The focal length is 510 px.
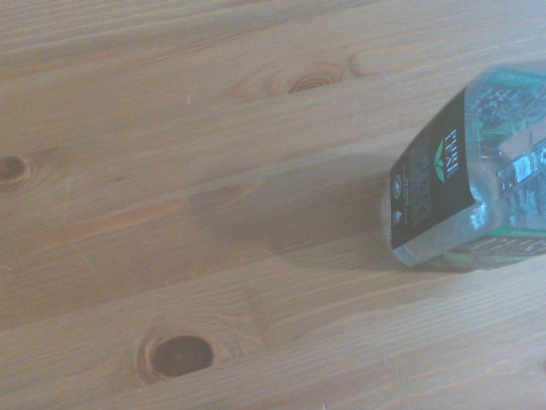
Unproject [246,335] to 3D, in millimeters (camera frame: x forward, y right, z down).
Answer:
(271, -12, 65)

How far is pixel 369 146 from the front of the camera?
11.87 inches

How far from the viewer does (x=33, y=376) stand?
0.258 meters

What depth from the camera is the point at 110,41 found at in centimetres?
30.4

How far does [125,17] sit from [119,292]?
162mm

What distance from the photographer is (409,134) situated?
0.306 metres

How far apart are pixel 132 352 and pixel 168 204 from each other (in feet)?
0.260

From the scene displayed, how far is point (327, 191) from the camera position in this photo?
0.960 feet

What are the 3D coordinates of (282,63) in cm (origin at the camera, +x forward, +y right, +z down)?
(31.0, 0.7, -8.8)

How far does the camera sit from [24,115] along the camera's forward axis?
0.949 feet

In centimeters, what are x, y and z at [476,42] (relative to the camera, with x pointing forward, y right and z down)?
(32.4, 12.8, -10.5)

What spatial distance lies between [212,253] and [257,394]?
76 millimetres

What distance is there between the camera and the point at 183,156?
0.954 ft

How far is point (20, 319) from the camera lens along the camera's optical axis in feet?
0.866

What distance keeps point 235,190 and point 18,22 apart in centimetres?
16.1

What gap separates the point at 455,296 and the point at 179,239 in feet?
0.504

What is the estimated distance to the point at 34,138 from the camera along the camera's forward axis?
0.940 feet
